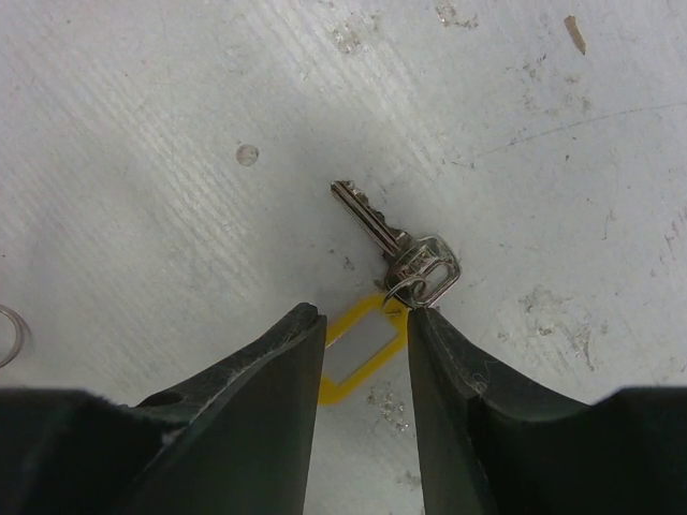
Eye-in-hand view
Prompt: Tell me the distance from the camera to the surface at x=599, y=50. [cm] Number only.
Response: 14.2

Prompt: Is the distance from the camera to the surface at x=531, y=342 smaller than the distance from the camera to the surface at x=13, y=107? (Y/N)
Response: N.

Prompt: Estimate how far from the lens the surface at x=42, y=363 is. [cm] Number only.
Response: 16.3

